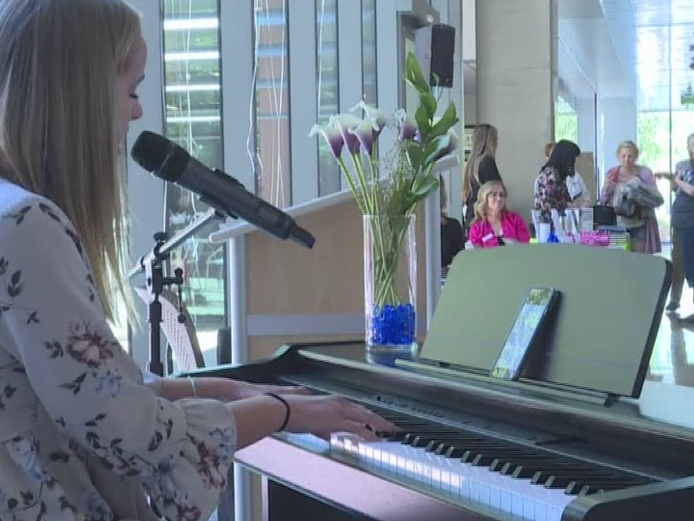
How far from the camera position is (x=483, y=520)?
1.57m

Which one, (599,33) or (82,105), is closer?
(82,105)

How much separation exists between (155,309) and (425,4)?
1.89 m

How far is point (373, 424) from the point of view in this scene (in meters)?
1.80

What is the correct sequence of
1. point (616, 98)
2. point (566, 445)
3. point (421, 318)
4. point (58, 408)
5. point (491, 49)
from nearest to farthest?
point (58, 408)
point (566, 445)
point (421, 318)
point (491, 49)
point (616, 98)

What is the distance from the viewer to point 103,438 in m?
1.42

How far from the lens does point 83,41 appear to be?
60.8 inches

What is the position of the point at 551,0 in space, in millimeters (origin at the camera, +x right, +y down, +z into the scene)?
(2025, -2573, 11583)

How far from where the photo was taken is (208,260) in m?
5.60

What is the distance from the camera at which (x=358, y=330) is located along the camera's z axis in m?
2.92

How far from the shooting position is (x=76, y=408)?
1.40 metres

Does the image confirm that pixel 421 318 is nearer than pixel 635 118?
Yes

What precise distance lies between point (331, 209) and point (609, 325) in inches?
47.9

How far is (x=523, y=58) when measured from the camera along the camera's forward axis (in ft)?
38.4

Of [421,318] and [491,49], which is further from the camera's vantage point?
[491,49]

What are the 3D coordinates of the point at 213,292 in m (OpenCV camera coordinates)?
(-0.62, 0.15, 5.40)

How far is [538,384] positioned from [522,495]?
40 centimetres

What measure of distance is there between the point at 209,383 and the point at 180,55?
3.34 metres

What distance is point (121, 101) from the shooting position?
5.27ft

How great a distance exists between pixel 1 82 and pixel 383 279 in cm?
117

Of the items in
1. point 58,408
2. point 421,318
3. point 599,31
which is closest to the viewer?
point 58,408

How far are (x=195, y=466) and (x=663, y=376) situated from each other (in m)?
5.87

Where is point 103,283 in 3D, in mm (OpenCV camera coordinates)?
(-332, 32, 1585)
